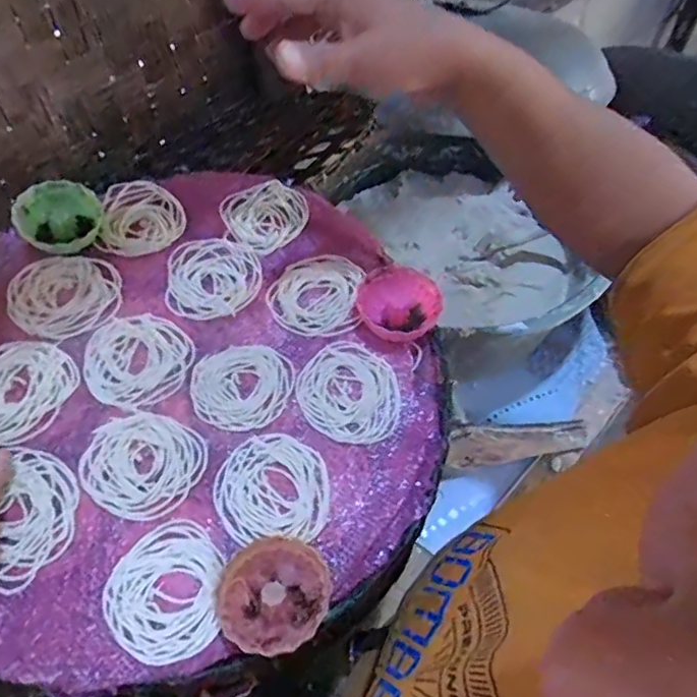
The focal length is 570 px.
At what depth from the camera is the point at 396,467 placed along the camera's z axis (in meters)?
0.38

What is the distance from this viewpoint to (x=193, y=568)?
1.093ft

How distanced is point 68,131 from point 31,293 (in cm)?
40.3

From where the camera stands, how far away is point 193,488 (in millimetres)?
363

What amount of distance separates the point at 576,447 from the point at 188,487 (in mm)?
487

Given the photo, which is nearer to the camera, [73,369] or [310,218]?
[73,369]

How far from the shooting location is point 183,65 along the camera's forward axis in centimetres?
78.4

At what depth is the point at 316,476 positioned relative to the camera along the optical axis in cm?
36.7

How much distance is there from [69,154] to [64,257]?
0.38 m

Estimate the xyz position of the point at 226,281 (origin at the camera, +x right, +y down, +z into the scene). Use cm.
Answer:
(-9.5, -5.2, 44.5)

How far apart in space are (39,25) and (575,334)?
734 mm

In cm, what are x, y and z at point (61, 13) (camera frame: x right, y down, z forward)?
(-31.7, -36.9, 63.1)

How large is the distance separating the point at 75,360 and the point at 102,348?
1.9 cm

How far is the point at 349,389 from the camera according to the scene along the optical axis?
15.75 inches

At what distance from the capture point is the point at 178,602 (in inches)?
12.78

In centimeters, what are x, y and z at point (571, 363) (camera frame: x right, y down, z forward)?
(29.5, 2.0, 75.6)

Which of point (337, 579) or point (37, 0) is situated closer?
point (337, 579)

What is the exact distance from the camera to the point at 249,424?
1.270 ft

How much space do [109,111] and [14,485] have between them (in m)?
0.58

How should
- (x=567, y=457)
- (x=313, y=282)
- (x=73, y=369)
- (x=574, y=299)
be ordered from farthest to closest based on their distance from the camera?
1. (x=567, y=457)
2. (x=574, y=299)
3. (x=313, y=282)
4. (x=73, y=369)

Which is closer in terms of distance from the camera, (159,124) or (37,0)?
(37,0)

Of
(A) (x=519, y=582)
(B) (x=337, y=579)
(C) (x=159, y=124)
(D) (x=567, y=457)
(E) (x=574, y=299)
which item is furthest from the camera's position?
(C) (x=159, y=124)

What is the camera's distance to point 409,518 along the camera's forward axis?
35.7 cm
